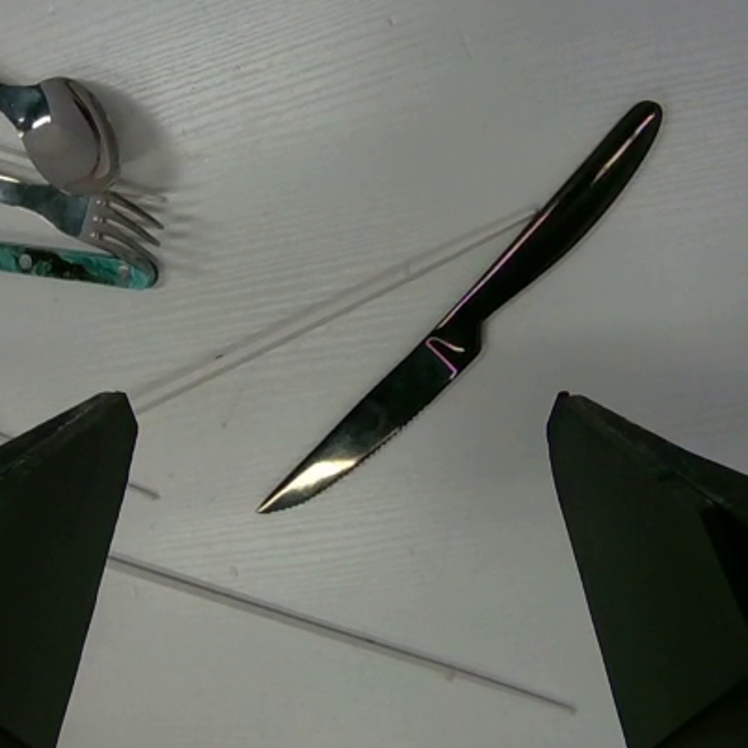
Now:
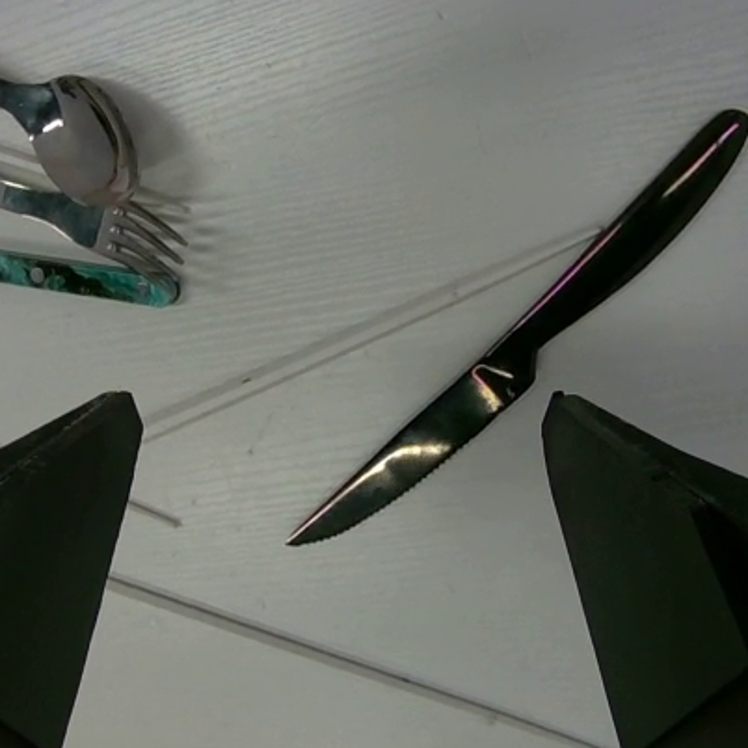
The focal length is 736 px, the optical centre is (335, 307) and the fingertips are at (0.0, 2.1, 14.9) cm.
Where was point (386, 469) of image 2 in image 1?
[347, 438]
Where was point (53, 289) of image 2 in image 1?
[40, 274]
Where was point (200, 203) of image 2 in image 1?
[176, 193]
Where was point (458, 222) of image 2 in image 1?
[409, 206]
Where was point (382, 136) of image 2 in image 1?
[340, 130]
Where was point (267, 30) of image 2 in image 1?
[236, 35]
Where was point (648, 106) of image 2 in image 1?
[574, 100]
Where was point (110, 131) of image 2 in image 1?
[95, 127]
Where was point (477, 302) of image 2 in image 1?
[427, 279]
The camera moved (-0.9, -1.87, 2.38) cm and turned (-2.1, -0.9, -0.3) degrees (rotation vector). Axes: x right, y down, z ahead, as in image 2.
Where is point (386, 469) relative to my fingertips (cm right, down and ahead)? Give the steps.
Match in image 1: (347, 438)
Lens distortion: small
Without the rotation = (347, 438) rotated by (2.1, 0.9, 0.3) degrees = (358, 410)
Shift in y = 410 − 469 = -59 px
Pixels from centre = 410 − 307 = 103 px
Depth = (focal length × move down − pixels from centre × move ahead) ÷ shift = (736 × (-1.87) − 103 × 2.38) ÷ (-59) = (-1376.32 − 245.14) ÷ (-59) = -1621.46 ÷ (-59) = 27.5 cm
Right of the camera = (x − centre x) × depth ÷ focal length = (386 − 335) × 27.5 ÷ 736 = 1.9 cm
Down from the camera = (y − centre y) × depth ÷ focal length = (469 − 307) × 27.5 ÷ 736 = 6.1 cm
Offset = (right, down, depth) − fingertips = (1.9, 6.1, 27.5) − (0.0, 2.1, 14.9) = (1.9, 4.0, 12.6) cm
If I closed now, would that point be between the fingertips? no
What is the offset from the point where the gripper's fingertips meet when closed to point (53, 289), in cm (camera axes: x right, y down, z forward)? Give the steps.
Match in image 1: (40, 274)
Lens distortion: small
Without the rotation = (40, 274) rotated by (2.1, 0.9, 0.3) degrees = (53, 246)
Shift in y = 246 − 289 = -43 px
Pixels from centre = 246 − 307 = -61 px
Depth = (focal length × move down − pixels from centre × move ahead) ÷ shift = (736 × (-1.87) − (-61) × 2.38) ÷ (-43) = (-1376.32 − (-145.18)) ÷ (-43) = -1231.14 ÷ (-43) = 28.6 cm
Right of the camera = (x − centre x) × depth ÷ focal length = (53 − 335) × 28.6 ÷ 736 = -11.0 cm
Down from the camera = (y − centre y) × depth ÷ focal length = (289 − 307) × 28.6 ÷ 736 = -0.7 cm
Offset = (right, down, depth) − fingertips = (-11.0, -0.7, 28.6) − (0.0, 2.1, 14.9) = (-11.0, -2.8, 13.7) cm
If I closed now, would that point be between the fingertips? no
